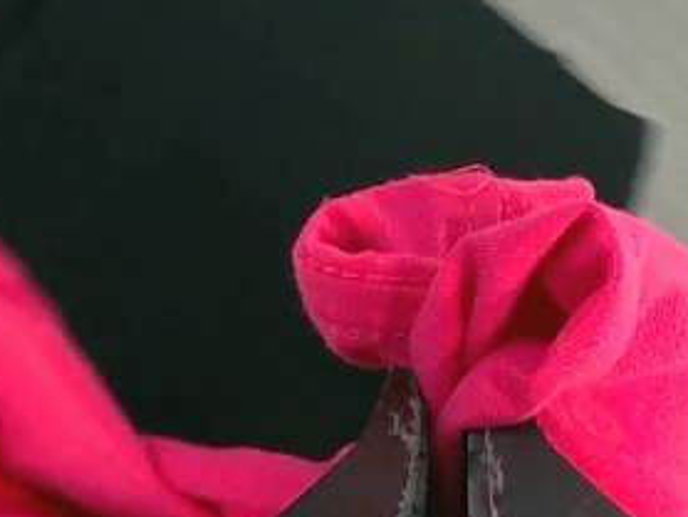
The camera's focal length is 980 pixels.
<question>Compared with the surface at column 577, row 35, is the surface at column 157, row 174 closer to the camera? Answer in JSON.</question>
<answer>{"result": true}</answer>
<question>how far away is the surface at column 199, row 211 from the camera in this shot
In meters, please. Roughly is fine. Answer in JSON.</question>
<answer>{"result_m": 0.36}</answer>
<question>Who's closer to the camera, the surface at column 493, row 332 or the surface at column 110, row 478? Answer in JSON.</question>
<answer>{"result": "surface at column 493, row 332"}</answer>
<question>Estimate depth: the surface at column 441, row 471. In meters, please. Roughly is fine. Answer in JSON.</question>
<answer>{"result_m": 0.10}</answer>
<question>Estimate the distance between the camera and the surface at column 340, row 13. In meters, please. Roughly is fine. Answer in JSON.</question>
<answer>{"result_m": 0.38}</answer>
